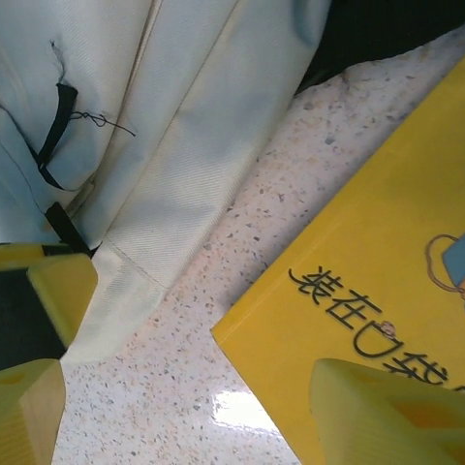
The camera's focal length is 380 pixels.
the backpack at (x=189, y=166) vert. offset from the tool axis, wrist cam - up by 2 cm
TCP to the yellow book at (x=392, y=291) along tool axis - 5 cm
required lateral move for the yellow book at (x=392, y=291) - right
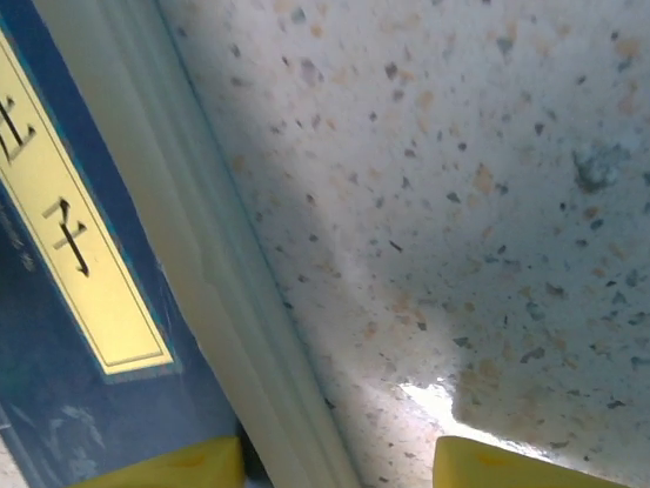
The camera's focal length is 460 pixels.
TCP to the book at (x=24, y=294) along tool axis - 6 cm
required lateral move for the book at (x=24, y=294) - left
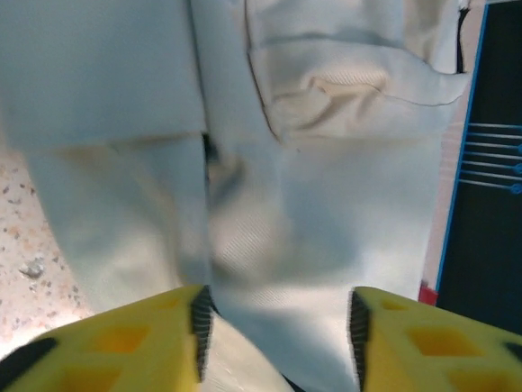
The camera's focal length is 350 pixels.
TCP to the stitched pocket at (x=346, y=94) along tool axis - 7 cm
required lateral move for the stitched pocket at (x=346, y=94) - right
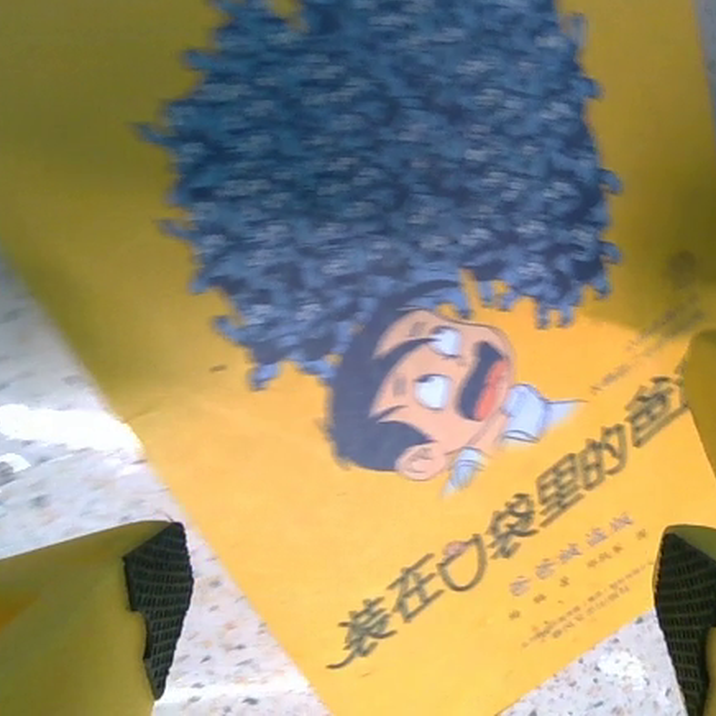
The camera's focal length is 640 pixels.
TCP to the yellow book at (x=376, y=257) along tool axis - 6 cm
